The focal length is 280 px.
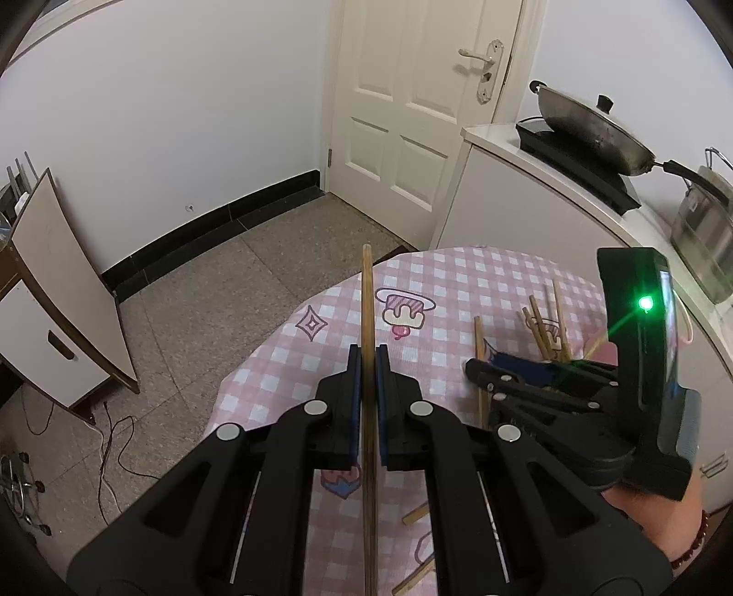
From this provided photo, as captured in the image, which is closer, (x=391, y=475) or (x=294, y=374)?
(x=391, y=475)

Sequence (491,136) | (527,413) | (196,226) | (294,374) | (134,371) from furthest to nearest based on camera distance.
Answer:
(196,226) > (134,371) > (491,136) > (294,374) > (527,413)

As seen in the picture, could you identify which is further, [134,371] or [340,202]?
[340,202]

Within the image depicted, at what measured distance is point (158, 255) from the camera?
1.124m

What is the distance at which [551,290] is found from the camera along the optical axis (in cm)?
28.3

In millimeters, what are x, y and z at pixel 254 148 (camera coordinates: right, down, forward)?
(-569, -672, 1224)

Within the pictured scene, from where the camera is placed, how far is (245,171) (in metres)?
1.273

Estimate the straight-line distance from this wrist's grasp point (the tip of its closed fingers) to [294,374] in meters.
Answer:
0.085

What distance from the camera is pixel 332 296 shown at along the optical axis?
0.796 ft

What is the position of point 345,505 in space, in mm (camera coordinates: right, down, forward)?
(-14, 136, 133)

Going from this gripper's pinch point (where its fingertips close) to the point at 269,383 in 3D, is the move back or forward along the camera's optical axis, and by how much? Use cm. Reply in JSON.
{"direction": "forward", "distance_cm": 5.2}

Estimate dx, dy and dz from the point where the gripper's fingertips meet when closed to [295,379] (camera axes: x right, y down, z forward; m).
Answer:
(-0.051, 0.034, 0.057)

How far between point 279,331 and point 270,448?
161mm

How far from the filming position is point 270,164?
4.452 ft

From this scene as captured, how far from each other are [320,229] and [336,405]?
4.541 feet

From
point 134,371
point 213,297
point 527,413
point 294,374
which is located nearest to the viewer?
point 527,413

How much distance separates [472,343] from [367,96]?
126.9cm

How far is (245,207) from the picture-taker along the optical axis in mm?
1398

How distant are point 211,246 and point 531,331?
1.378 meters

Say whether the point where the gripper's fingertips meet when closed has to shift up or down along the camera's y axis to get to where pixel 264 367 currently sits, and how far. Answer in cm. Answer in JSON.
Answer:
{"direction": "down", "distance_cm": 2.7}

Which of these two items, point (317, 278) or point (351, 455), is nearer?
point (351, 455)

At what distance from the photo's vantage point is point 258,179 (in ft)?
4.466

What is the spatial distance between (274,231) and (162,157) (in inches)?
26.88

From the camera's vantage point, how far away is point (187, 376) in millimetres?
802

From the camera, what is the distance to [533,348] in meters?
0.228

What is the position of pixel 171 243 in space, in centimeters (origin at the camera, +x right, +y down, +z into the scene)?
(-98.2, -19.6, 115.5)

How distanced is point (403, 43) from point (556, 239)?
990mm
